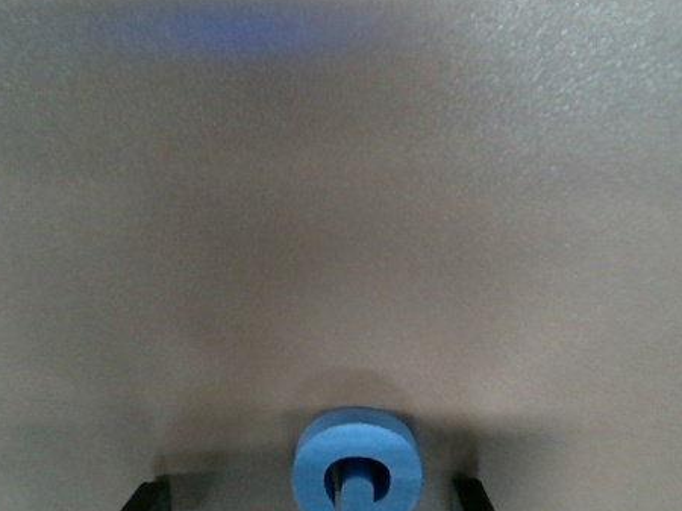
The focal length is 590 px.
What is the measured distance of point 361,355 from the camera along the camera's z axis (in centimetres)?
13.3

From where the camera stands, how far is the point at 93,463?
0.143 meters

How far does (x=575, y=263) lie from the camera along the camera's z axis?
4.91 inches

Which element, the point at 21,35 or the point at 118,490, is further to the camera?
the point at 118,490

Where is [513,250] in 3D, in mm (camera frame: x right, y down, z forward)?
(37, -1, 124)

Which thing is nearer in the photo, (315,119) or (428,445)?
(315,119)

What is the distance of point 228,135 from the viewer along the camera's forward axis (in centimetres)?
11.9

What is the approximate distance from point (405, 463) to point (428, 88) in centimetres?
8.2

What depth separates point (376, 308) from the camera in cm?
12.9

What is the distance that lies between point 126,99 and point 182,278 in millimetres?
38

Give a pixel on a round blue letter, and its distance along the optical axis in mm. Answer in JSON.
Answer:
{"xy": [358, 469], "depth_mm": 135}

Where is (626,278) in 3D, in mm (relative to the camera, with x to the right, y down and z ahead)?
(62, 5, 125)

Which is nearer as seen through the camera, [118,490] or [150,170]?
[150,170]

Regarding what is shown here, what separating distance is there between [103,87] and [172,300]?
0.150 feet

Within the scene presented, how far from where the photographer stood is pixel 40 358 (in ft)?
0.443

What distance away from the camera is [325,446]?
13.2cm

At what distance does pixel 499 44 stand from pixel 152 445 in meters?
0.119

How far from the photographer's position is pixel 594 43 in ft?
0.366
